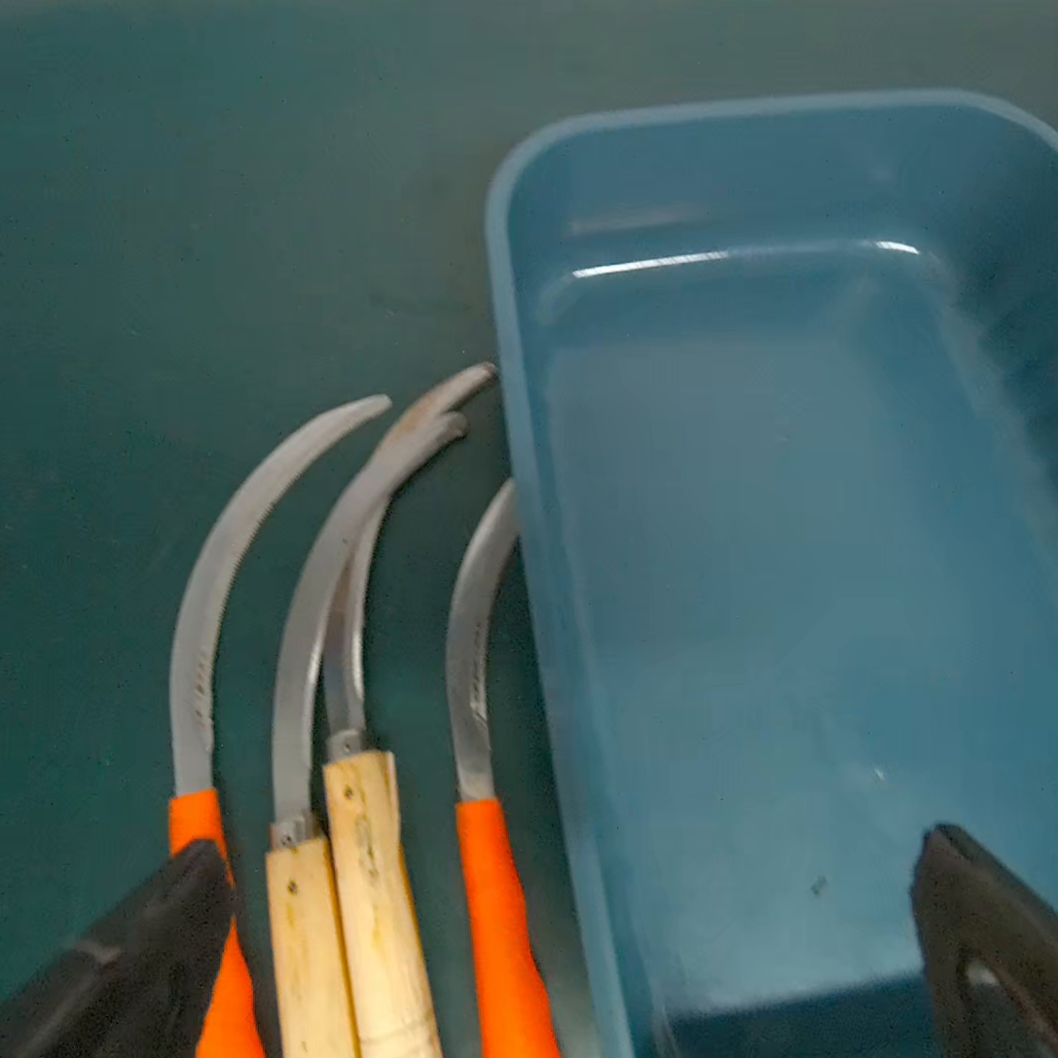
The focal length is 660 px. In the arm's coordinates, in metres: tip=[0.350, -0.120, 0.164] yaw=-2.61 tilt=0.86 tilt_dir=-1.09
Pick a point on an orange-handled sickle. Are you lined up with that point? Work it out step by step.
Orange-handled sickle: at (509, 922)
Spot straight below the gripper: (526, 842)
Error right in the image ≈ -0.006 m
Error up in the image ≈ -0.023 m
Image right, in the arm's axes = (cos(yaw), sin(yaw)) = (cos(-2.61), sin(-2.61)) = (-0.862, -0.507)
Image up, in the arm's axes = (-sin(yaw), cos(yaw)) = (0.507, -0.862)
Move = error right × image right + error up × image up = -0.006 × (-0.862, -0.507) + (-0.023) × (0.507, -0.862) = (-0.006, 0.023) m
Goal = tip + move = (0.350, -0.120) + (-0.006, 0.023) = (0.344, -0.097) m
Length of the move = √((-0.006)² + 0.023²) = 0.024 m
Lined up (within 0.02 m)? 0.024 ≥ 0.02, so no
